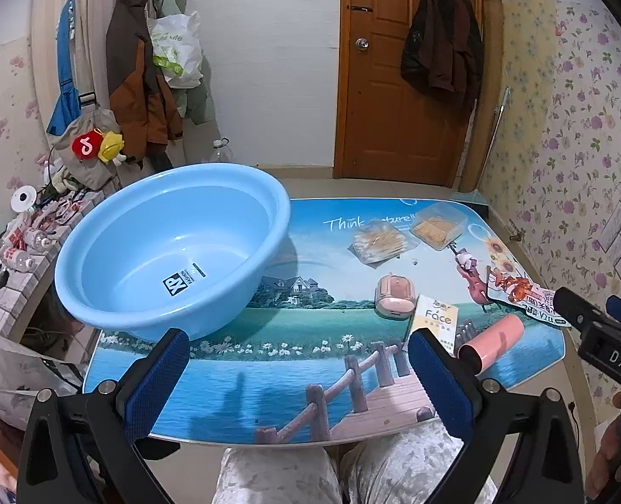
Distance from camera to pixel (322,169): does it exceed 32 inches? yes
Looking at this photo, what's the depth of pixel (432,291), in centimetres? 28.9 centimetres
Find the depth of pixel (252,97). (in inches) 52.3 inches
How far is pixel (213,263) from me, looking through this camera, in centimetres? 31.1 centimetres
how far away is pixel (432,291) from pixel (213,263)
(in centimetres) 26.9 centimetres
